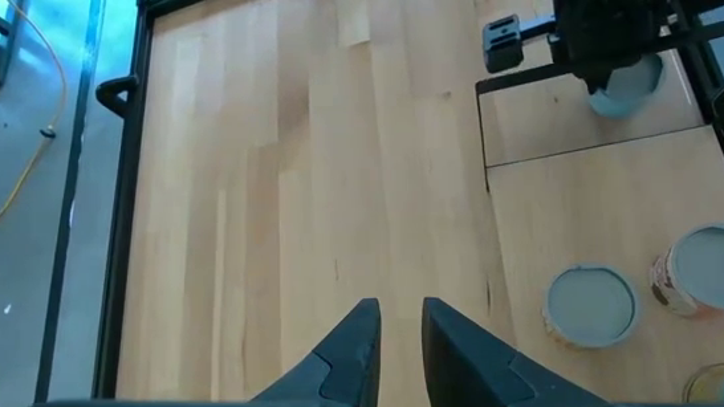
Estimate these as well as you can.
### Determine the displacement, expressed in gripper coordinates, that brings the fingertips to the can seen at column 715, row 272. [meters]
0.246 meters right / 0.068 meters down / 0.183 meters forward

